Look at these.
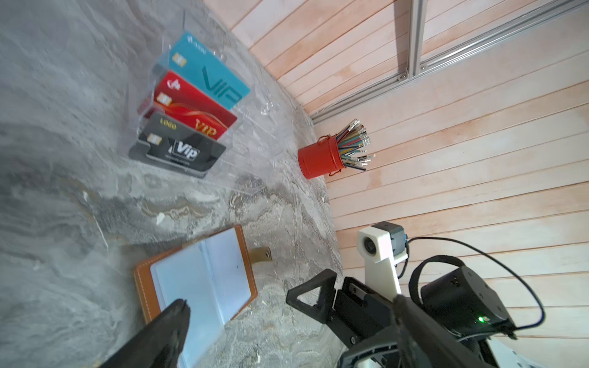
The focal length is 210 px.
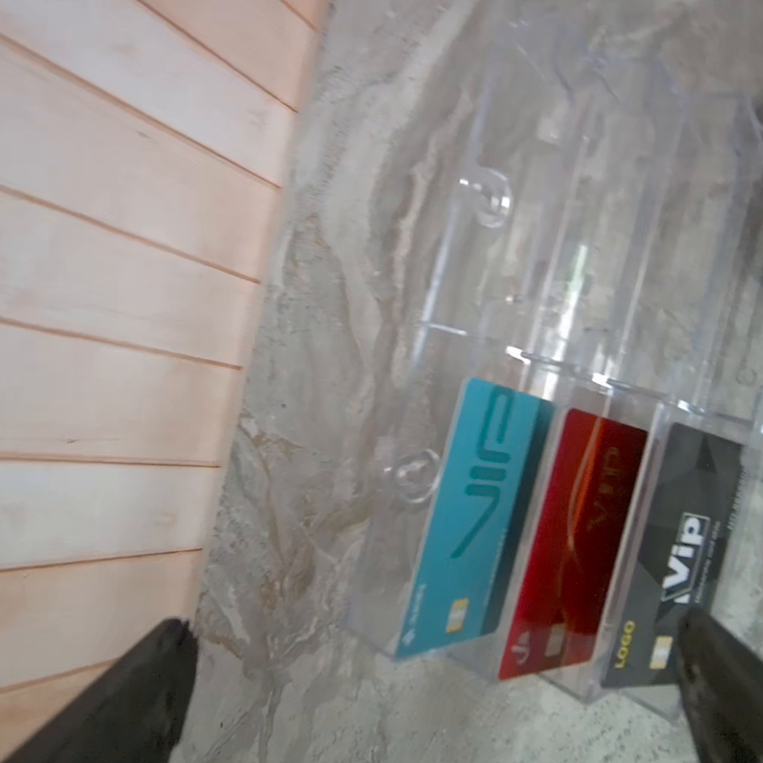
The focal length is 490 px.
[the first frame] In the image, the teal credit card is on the left.
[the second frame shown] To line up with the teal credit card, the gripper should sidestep right.
